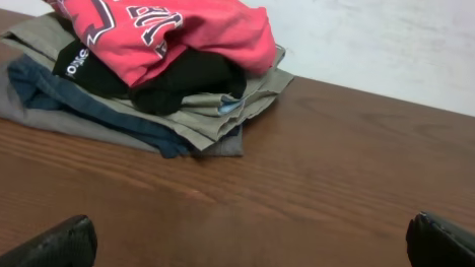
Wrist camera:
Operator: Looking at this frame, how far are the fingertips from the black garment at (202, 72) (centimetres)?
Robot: 27.3 centimetres.
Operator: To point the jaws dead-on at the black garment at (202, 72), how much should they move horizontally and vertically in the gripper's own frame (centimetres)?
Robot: Left: 5.3 centimetres; down: 4.3 centimetres.
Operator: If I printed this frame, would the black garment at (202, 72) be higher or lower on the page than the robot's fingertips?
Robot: Higher.
